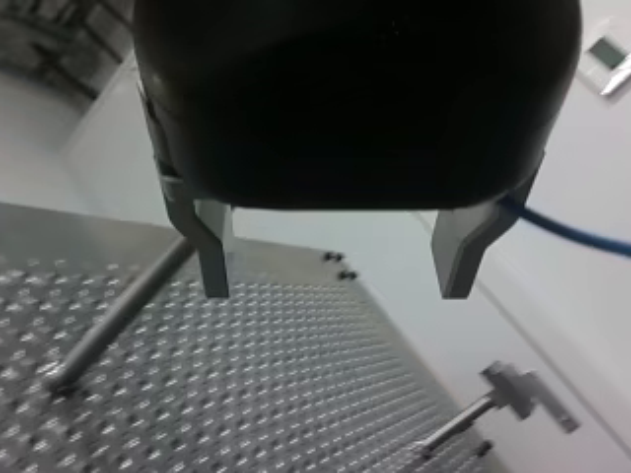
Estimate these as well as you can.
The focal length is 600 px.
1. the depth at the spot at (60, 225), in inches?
The camera is 15.5 inches from the spot at (60, 225).
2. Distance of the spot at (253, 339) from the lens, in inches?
Looks like 18.2 inches.
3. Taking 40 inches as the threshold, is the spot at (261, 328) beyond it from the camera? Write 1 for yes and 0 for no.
0
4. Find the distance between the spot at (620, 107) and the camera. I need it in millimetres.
1252 millimetres.
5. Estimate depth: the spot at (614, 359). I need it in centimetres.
It's roughly 122.6 centimetres from the lens.
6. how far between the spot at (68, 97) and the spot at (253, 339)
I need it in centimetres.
Roughly 186.6 centimetres.
